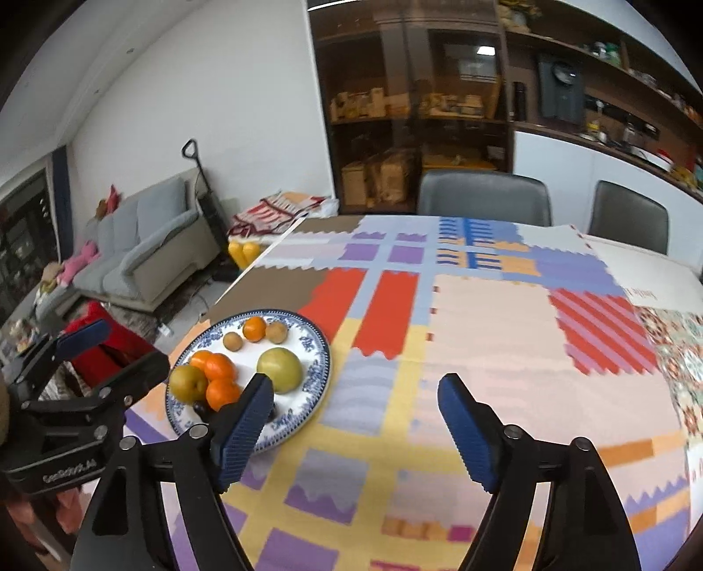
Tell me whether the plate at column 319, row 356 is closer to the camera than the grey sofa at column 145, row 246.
Yes

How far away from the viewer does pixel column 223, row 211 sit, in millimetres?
It's about 1747 mm away.

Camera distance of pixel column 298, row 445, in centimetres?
22.7 cm or so.

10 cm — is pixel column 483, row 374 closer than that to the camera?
No

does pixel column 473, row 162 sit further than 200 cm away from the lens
No

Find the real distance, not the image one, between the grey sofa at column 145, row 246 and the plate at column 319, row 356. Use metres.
About 1.693 m.

